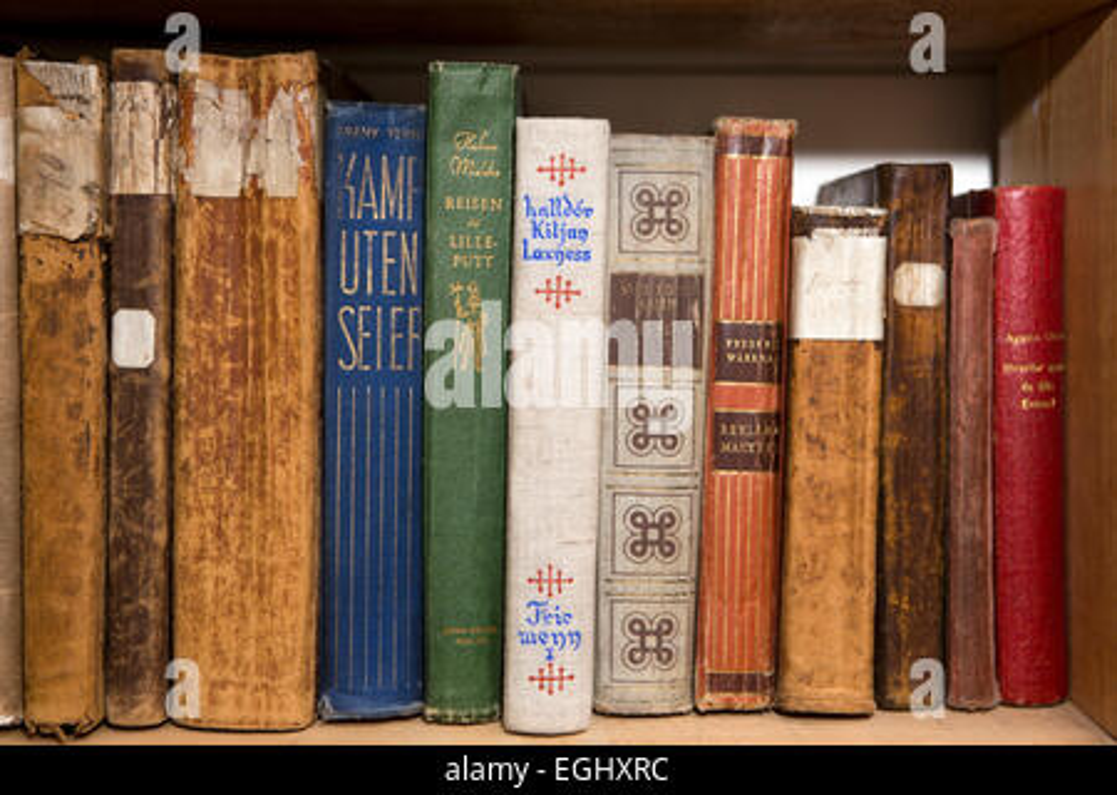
The longest measurement of the red book spine at <745, 413> is around 0.194 metres.
The estimated width of the blue book spine at <373, 411> is 0.031 metres.
The white book spine at <554, 423> is approximately 0.029 metres in width.
A grasp on the green book spine at <465, 381> requires a jaw opening of about 0.023 metres.
